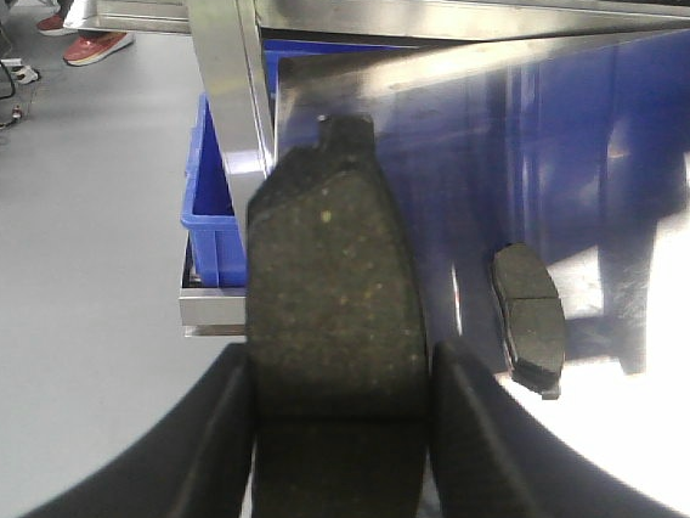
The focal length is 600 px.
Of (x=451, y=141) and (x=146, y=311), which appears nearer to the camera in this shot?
(x=451, y=141)

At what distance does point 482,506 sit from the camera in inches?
3.25

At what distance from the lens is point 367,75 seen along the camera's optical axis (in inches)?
22.38

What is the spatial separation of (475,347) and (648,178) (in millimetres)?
214

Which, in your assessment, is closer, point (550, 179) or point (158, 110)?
point (550, 179)

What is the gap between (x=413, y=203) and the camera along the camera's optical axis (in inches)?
17.76

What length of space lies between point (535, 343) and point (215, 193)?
73.8cm

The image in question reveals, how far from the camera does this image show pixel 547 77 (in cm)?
54.3

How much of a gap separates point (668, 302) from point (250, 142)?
1.590 ft

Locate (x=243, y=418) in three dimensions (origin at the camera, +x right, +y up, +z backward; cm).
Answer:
(-1.7, -2.7, -10.3)

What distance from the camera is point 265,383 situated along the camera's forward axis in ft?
0.365

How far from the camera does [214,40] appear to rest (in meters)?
0.613

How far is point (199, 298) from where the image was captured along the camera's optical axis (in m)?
0.998

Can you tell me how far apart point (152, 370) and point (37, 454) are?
25.4 centimetres

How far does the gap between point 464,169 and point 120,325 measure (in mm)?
1100

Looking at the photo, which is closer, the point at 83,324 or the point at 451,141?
the point at 451,141

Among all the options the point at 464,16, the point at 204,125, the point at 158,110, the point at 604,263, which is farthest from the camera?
the point at 158,110

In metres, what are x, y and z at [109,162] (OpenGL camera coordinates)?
(-0.702, 0.289, -1.782)

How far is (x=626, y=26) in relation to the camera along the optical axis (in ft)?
1.933

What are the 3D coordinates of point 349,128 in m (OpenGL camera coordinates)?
(0.001, 0.027, -0.121)

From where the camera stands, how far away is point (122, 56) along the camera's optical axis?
2204mm

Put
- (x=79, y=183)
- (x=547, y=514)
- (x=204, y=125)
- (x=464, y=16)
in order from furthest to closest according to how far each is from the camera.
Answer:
1. (x=79, y=183)
2. (x=204, y=125)
3. (x=464, y=16)
4. (x=547, y=514)

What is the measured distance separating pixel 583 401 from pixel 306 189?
0.292 m
